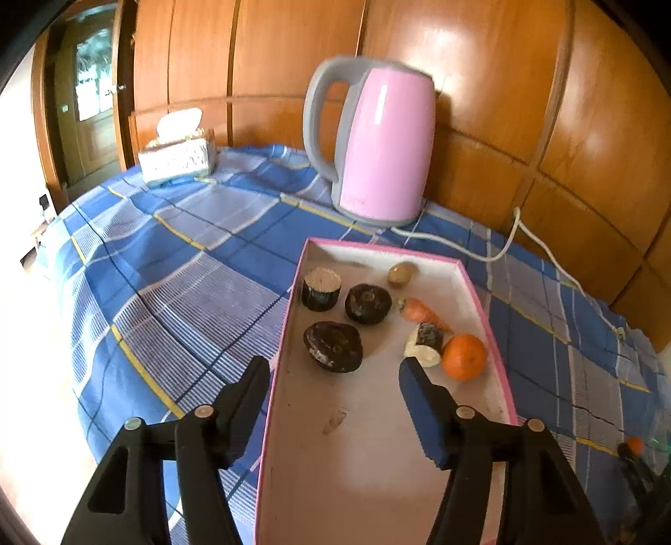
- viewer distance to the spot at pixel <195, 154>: 17.0 inches
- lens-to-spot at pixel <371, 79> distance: 9.3 inches
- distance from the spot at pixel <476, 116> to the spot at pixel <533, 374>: 17.3 inches
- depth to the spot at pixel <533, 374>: 8.7 inches
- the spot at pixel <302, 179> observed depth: 18.6 inches
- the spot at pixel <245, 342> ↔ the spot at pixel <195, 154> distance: 17.9 inches
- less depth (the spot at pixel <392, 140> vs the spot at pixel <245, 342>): The spot at pixel <245, 342>
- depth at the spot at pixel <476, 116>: 13.3 inches
